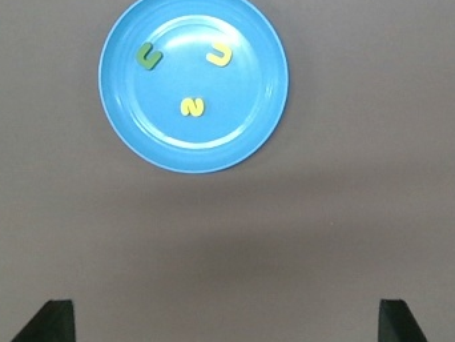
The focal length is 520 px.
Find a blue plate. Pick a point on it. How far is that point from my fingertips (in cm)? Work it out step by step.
Where the fingertips would meet: pixel (228, 311), depth ≈ 16.4 cm
Blue plate: pixel (193, 60), depth ≈ 55.1 cm
Forward = object depth - fingertip depth = 55.1 - 16.4 = 38.7 cm
Right of the fingertips ≈ -6.2 cm
Down from the fingertips ≈ -12.2 cm
Straight-line distance = √(forward² + right² + down²) = √(38.7² + (-6.2)² + (-12.2)²) = 41.0 cm
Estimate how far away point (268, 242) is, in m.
0.58
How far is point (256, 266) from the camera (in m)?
0.58
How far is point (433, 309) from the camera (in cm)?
59.0
